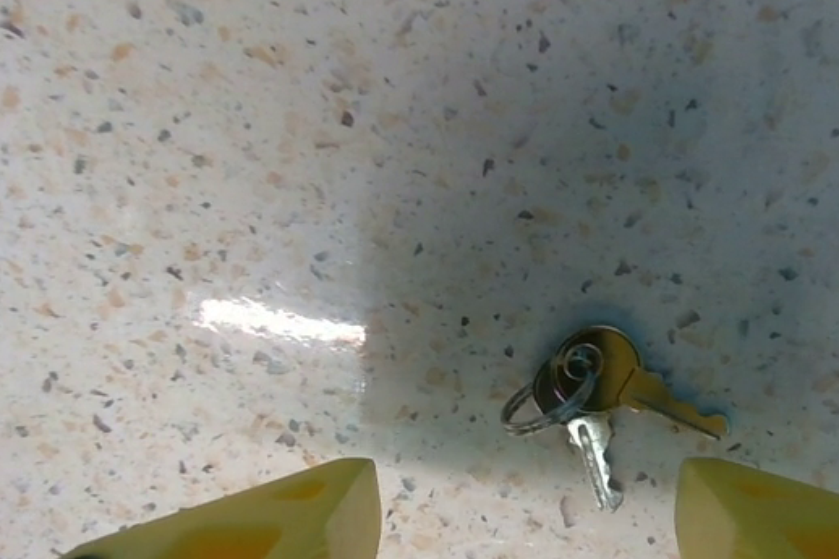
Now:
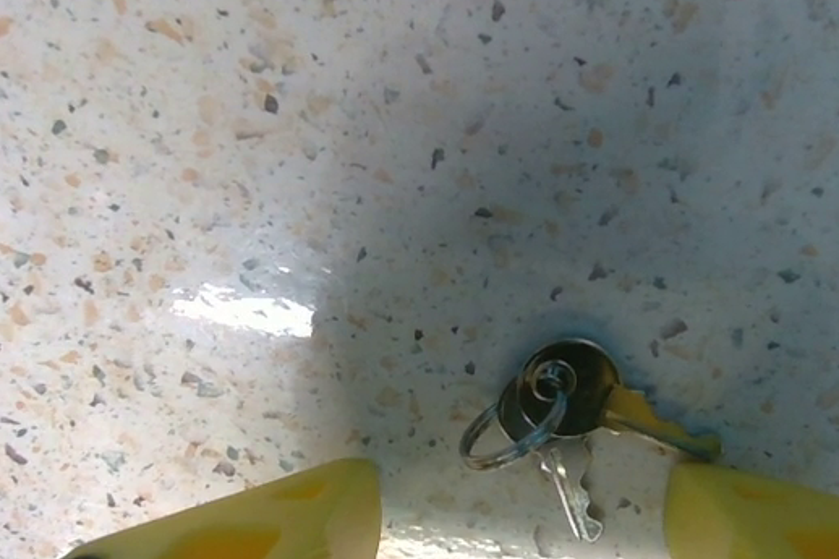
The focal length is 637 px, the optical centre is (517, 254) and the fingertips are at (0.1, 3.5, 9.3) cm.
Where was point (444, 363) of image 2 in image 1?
[486, 346]
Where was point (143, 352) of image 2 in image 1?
[221, 333]
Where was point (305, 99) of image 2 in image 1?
[376, 115]
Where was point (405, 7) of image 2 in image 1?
[466, 40]
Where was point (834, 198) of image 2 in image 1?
[828, 207]
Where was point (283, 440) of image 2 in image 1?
[339, 414]
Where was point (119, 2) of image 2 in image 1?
[223, 32]
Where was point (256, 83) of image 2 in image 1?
[335, 101]
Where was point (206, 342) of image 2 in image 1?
[277, 325]
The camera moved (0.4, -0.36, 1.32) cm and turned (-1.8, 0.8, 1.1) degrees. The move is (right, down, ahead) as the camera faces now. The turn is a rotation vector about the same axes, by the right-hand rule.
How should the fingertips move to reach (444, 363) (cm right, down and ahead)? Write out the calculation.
Same point in image 1: (486, 346)
Lens distortion: small
With the camera's turn undone = (486, 346) rotated by (1.8, -0.8, -1.1) degrees = (479, 326)
Parallax in y = 326 − 363 = -37 px
Pixels from centre = 326 − 254 = 72 px
Depth = (focal length × move down − pixels from centre × move ahead) ÷ parallax = (637 × (-0.36) − 72 × 1.32) ÷ (-37) = (-229.32 − 95.04) ÷ (-37) = -324.36 ÷ (-37) = 8.8 cm
Right of the camera = (x − centre x) × depth ÷ focal length = (444 − 517) × 8.8 ÷ 637 = -1.0 cm
Down from the camera = (y − centre y) × depth ÷ focal length = (363 − 254) × 8.8 ÷ 637 = 1.5 cm
From the fingertips = (right, down, depth) − fingertips = (-1.0, 1.5, 8.8) − (0.1, 3.5, 9.3) = (-1.1, -2.0, -0.5) cm
Is that point where the fingertips would close? no
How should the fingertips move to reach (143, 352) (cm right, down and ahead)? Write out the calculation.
Same point in image 1: (221, 333)
Lens distortion: small
With the camera's turn undone = (221, 333) rotated by (1.8, -0.8, -1.1) degrees = (213, 319)
Parallax in x = 213 − 143 = 70 px
Pixels from centre = 213 − 517 = -304 px
Depth = (focal length × move right − pixels from centre × move ahead) ÷ parallax = (637 × 0.4 − (-304) × 1.32) ÷ 70 = (254.8 − (-401.28)) ÷ 70 = 656.08 ÷ 70 = 9.4 cm
Right of the camera = (x − centre x) × depth ÷ focal length = (143 − 517) × 9.4 ÷ 637 = -5.5 cm
Down from the camera = (y − centre y) × depth ÷ focal length = (352 − 254) × 9.4 ÷ 637 = 1.4 cm
From the fingertips = (right, down, depth) − fingertips = (-5.5, 1.4, 9.4) − (0.1, 3.5, 9.3) = (-5.6, -2.1, 0.1) cm
Is that point where the fingertips would close? no
